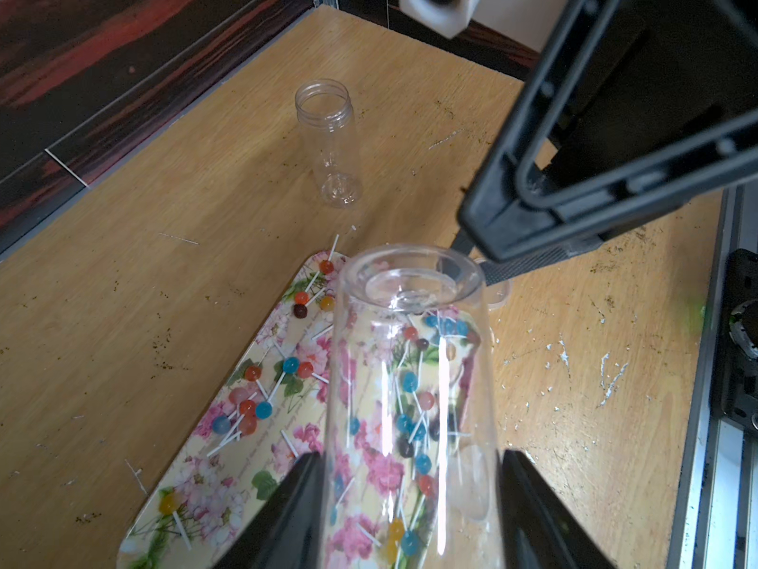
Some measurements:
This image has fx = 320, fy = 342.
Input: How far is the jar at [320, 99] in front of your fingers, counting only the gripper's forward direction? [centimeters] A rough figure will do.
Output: Roughly 29 centimeters.
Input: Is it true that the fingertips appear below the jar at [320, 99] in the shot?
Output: Yes.
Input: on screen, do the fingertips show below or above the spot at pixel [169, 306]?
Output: Below.
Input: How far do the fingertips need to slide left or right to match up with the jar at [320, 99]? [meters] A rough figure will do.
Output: Left by 0.08 meters.
